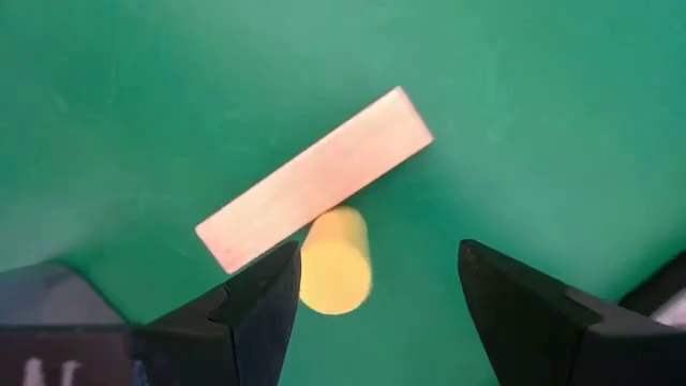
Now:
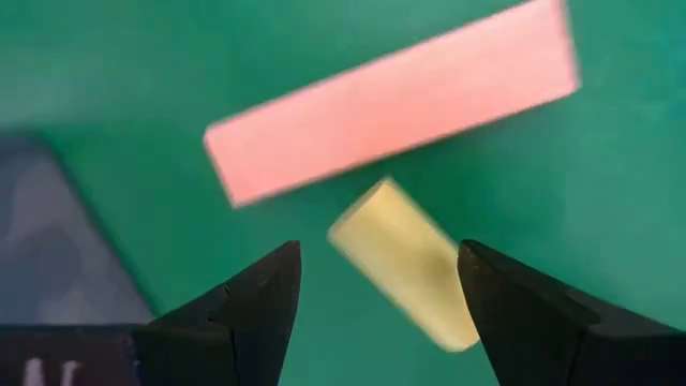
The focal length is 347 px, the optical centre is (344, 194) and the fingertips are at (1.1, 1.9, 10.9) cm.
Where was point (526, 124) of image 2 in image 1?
[412, 167]
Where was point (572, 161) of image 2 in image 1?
[450, 184]
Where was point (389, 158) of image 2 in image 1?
[333, 210]
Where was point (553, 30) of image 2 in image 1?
[405, 109]
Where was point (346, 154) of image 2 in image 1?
[299, 219]
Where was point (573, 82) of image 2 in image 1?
[428, 136]
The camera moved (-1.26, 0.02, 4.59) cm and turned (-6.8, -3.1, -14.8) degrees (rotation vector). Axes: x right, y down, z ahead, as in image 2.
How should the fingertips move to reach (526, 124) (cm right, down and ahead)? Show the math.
In image 1: (412, 167)
Lens distortion: small
Without the rotation = (412, 167) rotated by (6.8, 3.1, 14.8) degrees = (443, 146)
Parallax in x = 443 - 526 = -83 px
Pixels from centre = 443 - 344 = 99 px
Depth = (focal length * move right - pixels from centre * move ahead) / parallax = (347 * (-1.26) - 99 * 4.59) / (-83) = (-437.22 - 454.41) / (-83) = -891.63 / (-83) = 10.7 cm
Right of the camera = (x - centre x) * depth / focal length = (526 - 344) * 10.7 / 347 = 5.6 cm
Down from the camera = (y - centre y) * depth / focal length = (124 - 194) * 10.7 / 347 = -2.2 cm
Offset = (right, down, depth) - fingertips = (5.6, -2.2, 10.7) - (1.1, 1.9, 10.9) = (4.5, -4.1, -0.2) cm
Between the fingers? no
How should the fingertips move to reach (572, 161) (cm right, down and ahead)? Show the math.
In image 1: (450, 184)
Lens distortion: small
Without the rotation = (450, 184) rotated by (6.8, 3.1, 14.8) degrees = (476, 173)
Parallax in x = 476 - 572 = -96 px
Pixels from centre = 476 - 344 = 132 px
Depth = (focal length * move right - pixels from centre * move ahead) / parallax = (347 * (-1.26) - 132 * 4.59) / (-96) = (-437.22 - 605.88) / (-96) = -1043.1 / (-96) = 10.9 cm
Right of the camera = (x - centre x) * depth / focal length = (572 - 344) * 10.9 / 347 = 7.2 cm
Down from the camera = (y - centre y) * depth / focal length = (161 - 194) * 10.9 / 347 = -1.0 cm
Offset = (right, down, depth) - fingertips = (7.2, -1.0, 10.9) - (1.1, 1.9, 10.9) = (6.1, -2.9, 0.0) cm
Between the fingers? no
